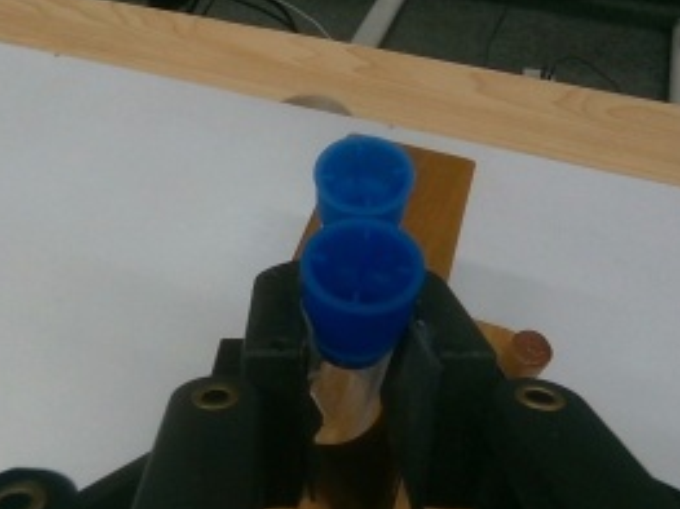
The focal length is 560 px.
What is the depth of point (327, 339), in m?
0.086
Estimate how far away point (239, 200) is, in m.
0.256
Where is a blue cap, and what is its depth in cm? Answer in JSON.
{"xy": [363, 270], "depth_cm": 8.4}
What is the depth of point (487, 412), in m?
0.074
